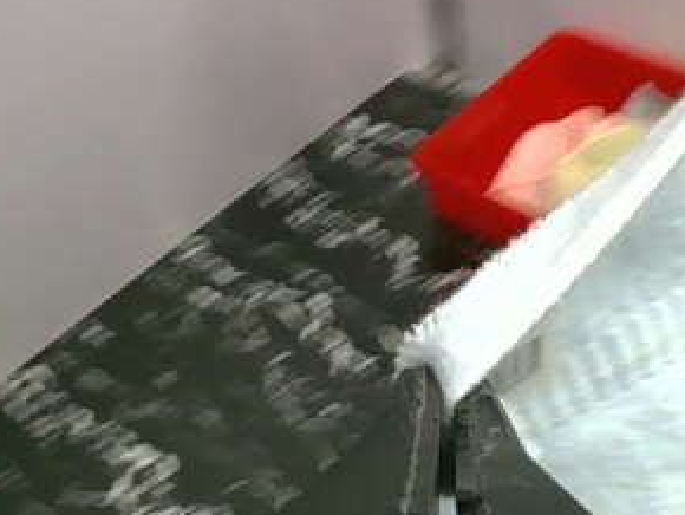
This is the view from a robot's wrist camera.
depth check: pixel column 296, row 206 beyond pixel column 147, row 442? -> Yes
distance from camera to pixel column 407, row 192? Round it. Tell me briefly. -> Roughly 1.00 m from the viewpoint.
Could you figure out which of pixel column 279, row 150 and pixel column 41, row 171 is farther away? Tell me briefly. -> Looks like pixel column 279, row 150.
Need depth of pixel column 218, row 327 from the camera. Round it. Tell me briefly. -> Estimated at 0.91 m.
